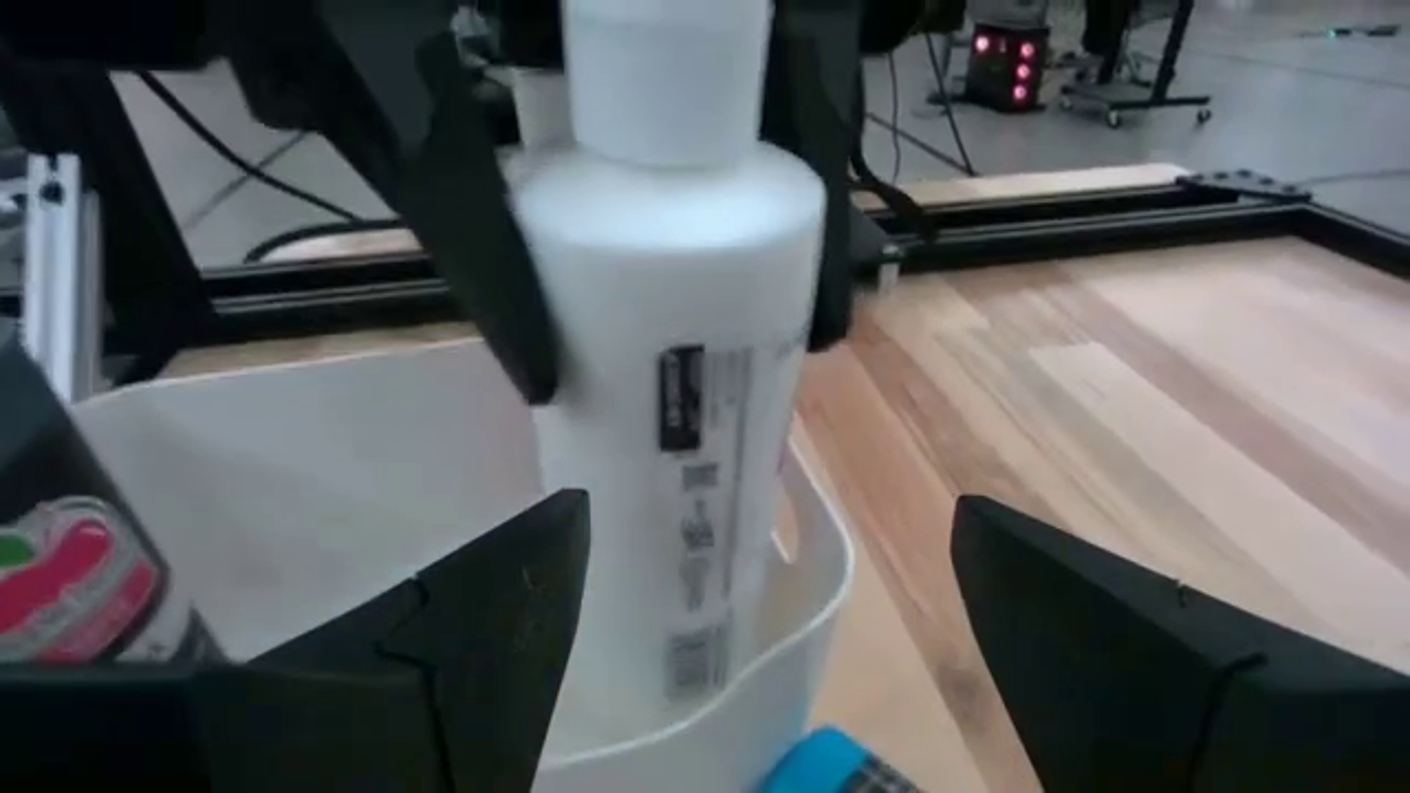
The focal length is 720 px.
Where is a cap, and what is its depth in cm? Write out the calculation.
Position in the image: (664, 69)
Edges: (569, 83), (763, 83)
Apparent size = 763 - 569 = 194 px
Physical size ≈ 2.7 cm
Distance = focal length * physical size / apparent size = 720 * 2.7 / 194 = 10.0 cm
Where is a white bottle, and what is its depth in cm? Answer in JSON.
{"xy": [664, 375], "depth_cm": 10.5}
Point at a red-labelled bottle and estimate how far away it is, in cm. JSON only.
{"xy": [89, 578], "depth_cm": 12.2}
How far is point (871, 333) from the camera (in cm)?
39.6
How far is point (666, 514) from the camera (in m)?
0.12
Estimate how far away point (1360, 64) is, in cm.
477.0
